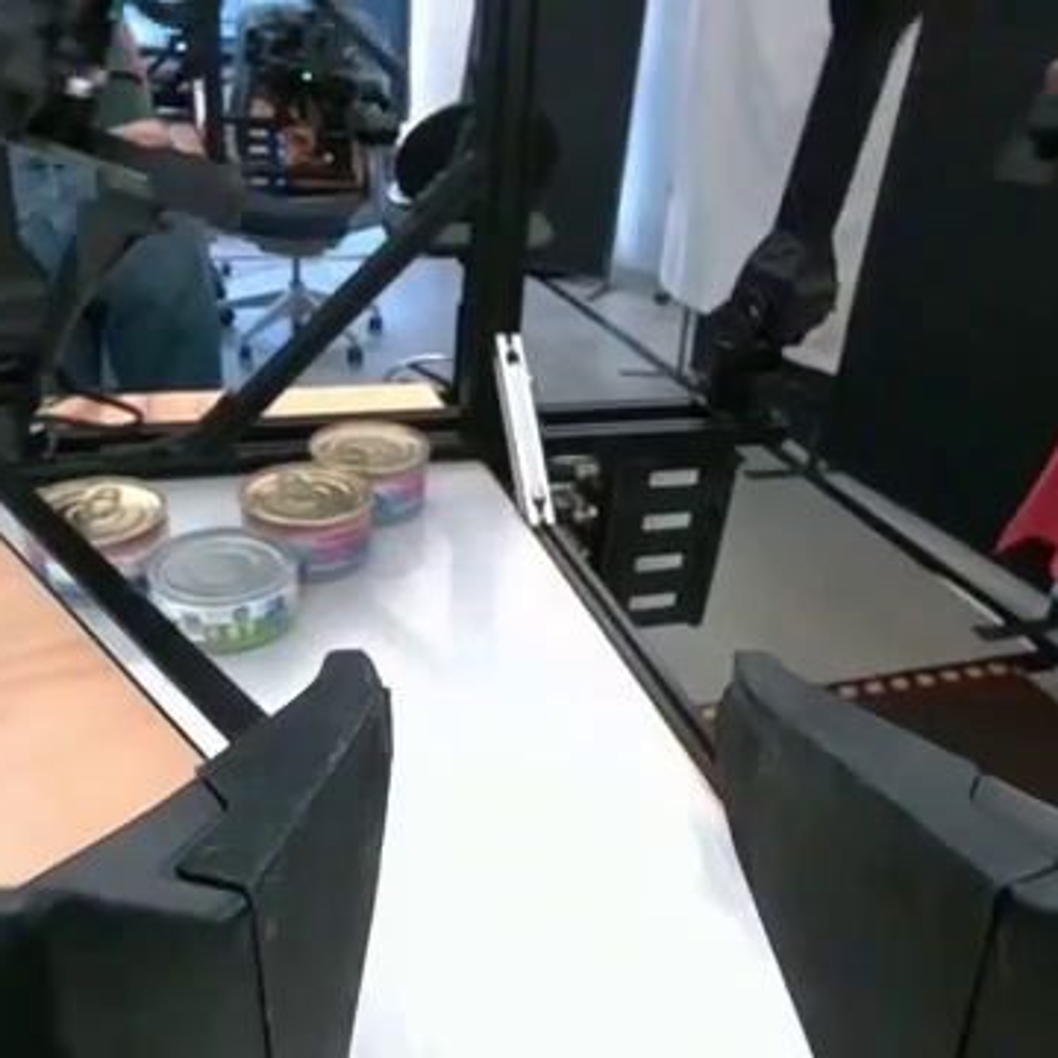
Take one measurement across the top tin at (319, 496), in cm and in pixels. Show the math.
Physical span ~ 8.4 cm
Edges: (242, 496), (371, 496)
Apparent span = 371 - 242 = 129 px
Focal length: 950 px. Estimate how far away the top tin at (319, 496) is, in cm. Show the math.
Distance = focal length * physical span / apparent span = 950 * 8.4 / 129 = 61.9 cm
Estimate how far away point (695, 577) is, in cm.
91.6
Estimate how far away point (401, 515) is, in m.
0.688
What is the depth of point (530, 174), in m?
0.698
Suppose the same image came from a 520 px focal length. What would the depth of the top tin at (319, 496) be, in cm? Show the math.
Distance = focal length * physical span / apparent span = 520 * 8.4 / 129 = 33.9 cm
